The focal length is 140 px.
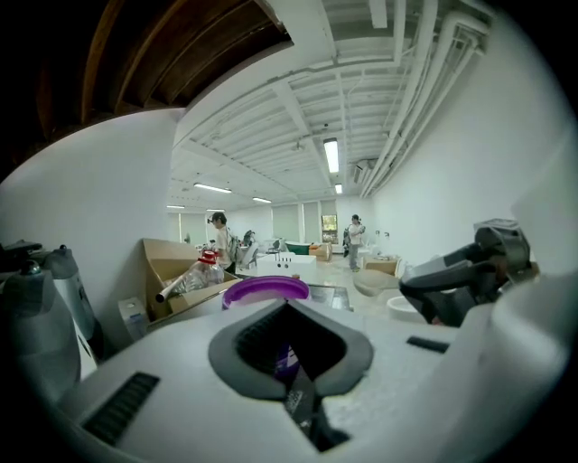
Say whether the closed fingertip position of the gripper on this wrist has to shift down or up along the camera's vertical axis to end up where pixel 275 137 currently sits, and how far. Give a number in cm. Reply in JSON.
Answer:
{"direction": "up", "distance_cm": 159.1}

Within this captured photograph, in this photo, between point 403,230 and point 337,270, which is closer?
point 403,230

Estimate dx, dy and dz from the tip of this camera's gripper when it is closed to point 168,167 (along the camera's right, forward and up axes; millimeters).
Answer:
(-1180, 919, 698)

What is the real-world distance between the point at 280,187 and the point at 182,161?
298.5 centimetres

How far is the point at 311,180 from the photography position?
4.056 meters

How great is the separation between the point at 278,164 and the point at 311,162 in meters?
0.750

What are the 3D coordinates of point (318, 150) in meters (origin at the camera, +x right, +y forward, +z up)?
(0.558, 2.142, 1.433)

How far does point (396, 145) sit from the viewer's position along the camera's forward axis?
1436 mm

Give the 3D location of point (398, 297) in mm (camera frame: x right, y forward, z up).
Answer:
(1482, 1397, -865)

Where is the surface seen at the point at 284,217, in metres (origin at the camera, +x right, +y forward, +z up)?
(-0.055, 5.113, 0.567)

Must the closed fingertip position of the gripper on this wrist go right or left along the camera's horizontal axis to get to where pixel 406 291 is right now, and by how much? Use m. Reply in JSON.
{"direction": "right", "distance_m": 0.123}

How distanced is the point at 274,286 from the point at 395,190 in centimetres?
353.8

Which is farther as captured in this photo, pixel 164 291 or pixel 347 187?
pixel 347 187

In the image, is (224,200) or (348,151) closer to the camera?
(348,151)

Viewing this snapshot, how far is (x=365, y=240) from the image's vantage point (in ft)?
15.006

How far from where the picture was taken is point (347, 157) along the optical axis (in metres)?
2.638

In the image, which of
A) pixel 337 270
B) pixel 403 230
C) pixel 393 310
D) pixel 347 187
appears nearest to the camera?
pixel 393 310

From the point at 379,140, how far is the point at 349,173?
5.201 ft

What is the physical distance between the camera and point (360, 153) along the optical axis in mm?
2401

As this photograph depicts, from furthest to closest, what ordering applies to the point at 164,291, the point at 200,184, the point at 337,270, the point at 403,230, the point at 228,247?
the point at 337,270
the point at 200,184
the point at 403,230
the point at 228,247
the point at 164,291

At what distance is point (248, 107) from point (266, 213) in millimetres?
3920

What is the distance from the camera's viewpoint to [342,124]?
1357 millimetres

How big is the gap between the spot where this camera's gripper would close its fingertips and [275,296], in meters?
0.210

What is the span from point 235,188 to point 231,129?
2781mm

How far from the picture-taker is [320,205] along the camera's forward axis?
194.58 inches

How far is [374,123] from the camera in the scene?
147.2cm

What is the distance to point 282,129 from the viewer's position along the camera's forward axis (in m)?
1.764
